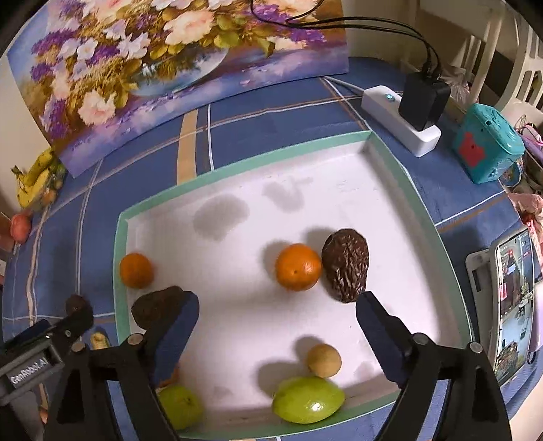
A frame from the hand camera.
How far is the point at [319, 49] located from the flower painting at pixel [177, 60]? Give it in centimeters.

22.6cm

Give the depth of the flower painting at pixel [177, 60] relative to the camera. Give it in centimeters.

24.8cm

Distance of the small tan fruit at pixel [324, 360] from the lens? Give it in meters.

0.124m

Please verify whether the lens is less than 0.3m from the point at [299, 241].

yes

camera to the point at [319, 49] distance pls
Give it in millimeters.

274mm

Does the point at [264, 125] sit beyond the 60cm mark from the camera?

no

